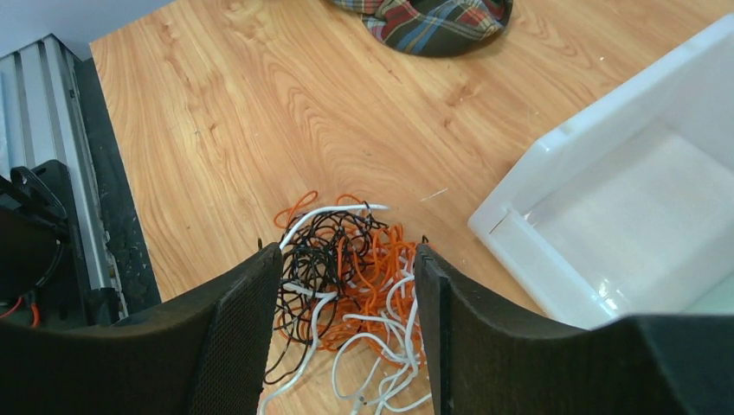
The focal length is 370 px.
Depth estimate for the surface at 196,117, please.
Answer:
348 millimeters
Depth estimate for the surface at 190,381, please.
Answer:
72 millimeters
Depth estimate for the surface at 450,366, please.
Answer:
92 millimeters
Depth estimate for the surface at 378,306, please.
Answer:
227 millimeters
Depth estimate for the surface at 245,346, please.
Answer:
104 millimeters
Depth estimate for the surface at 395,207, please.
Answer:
274 millimeters
